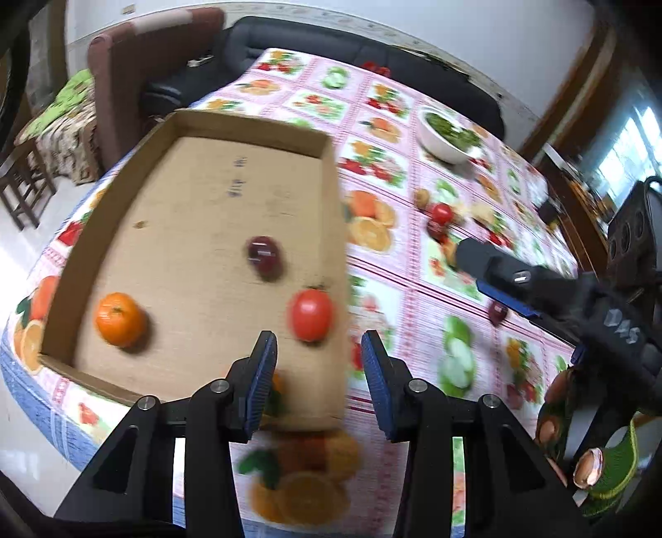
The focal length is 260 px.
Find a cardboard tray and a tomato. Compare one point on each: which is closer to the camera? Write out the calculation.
Cardboard tray: at (210, 182), depth: about 22.9 cm
Tomato: at (311, 309), depth: about 16.2 cm
Compare the depths: 16.2 < 22.9
Closer: tomato
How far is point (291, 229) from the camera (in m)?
0.226
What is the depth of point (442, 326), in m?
0.221
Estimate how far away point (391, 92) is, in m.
0.439
